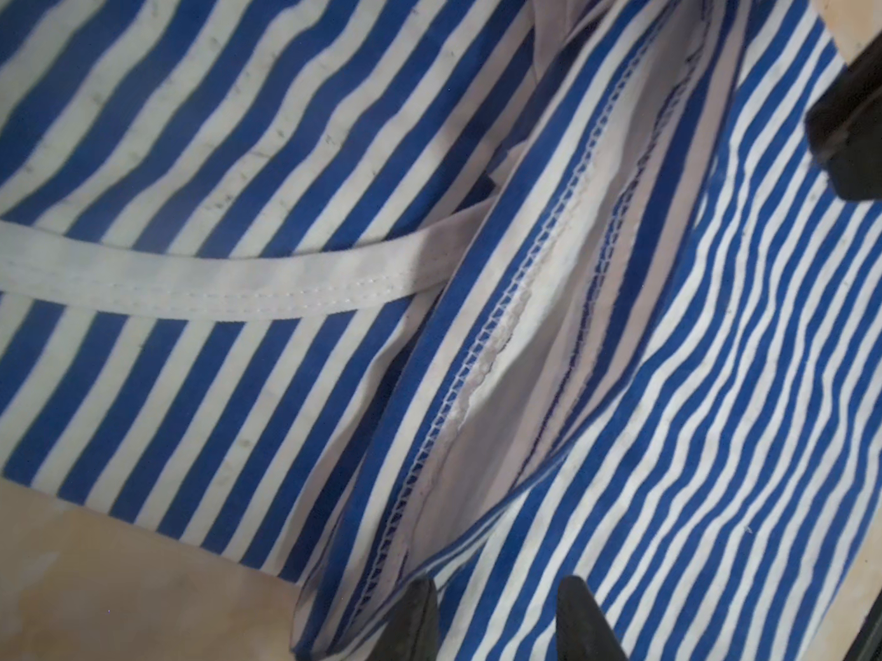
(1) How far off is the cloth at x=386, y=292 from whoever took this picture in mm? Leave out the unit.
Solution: 110
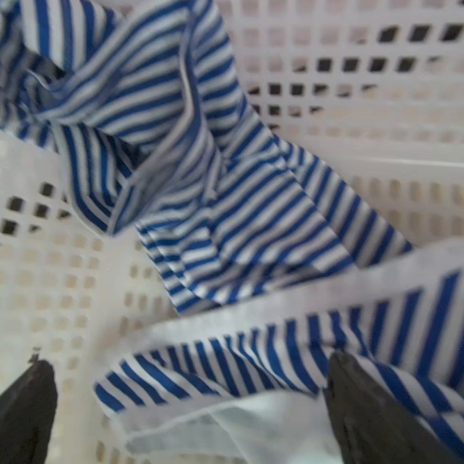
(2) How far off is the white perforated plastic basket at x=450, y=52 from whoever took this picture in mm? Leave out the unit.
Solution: 124
